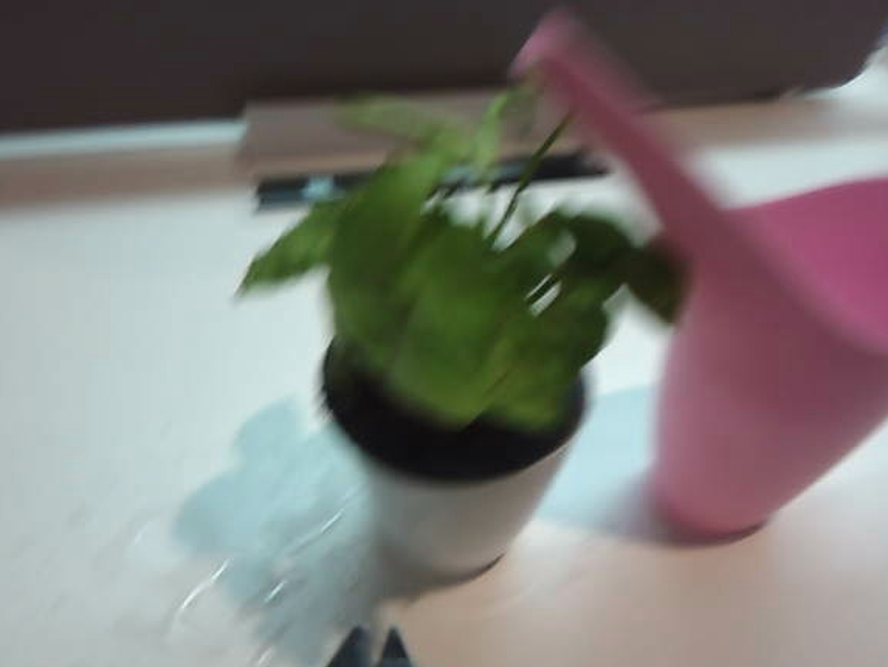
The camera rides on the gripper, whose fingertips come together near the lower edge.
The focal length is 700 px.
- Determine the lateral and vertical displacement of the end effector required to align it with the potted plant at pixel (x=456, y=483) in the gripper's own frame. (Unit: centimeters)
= 1.2 right, 11.9 down
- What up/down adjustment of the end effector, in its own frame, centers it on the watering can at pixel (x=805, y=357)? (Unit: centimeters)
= 6.2 down
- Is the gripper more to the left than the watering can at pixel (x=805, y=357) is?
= Yes
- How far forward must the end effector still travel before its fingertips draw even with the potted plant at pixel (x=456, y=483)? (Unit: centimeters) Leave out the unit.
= 19.1
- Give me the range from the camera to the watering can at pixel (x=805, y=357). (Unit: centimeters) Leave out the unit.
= 30.5
